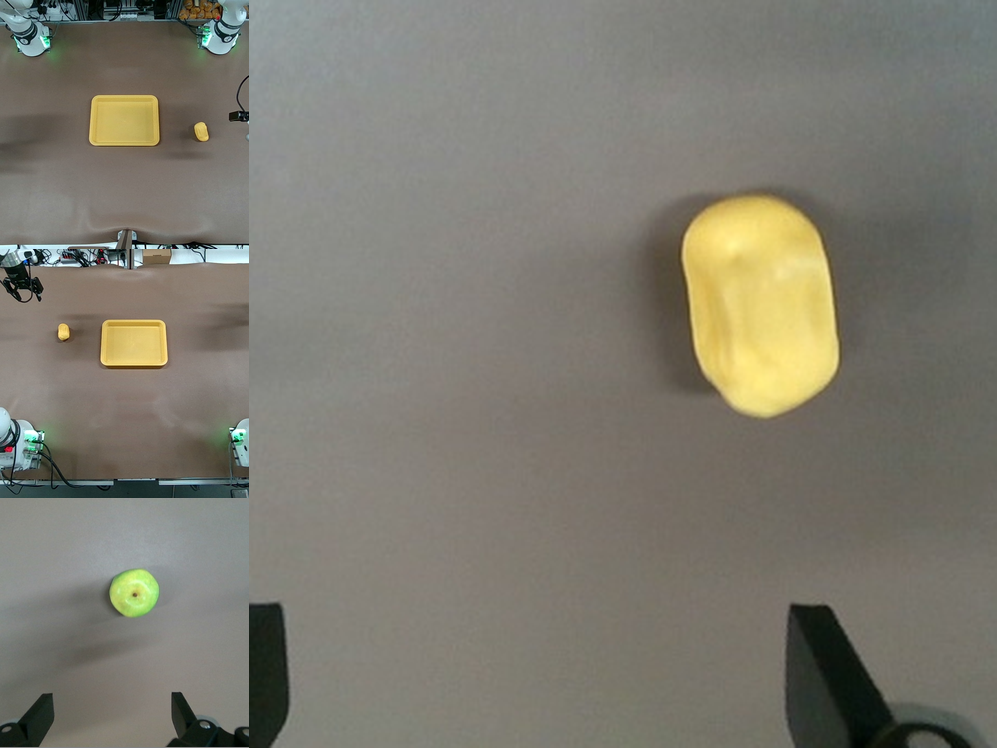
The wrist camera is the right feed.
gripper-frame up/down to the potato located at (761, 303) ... up 6.2 cm
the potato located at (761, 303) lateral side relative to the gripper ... right
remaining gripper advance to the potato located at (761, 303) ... 15.0 cm
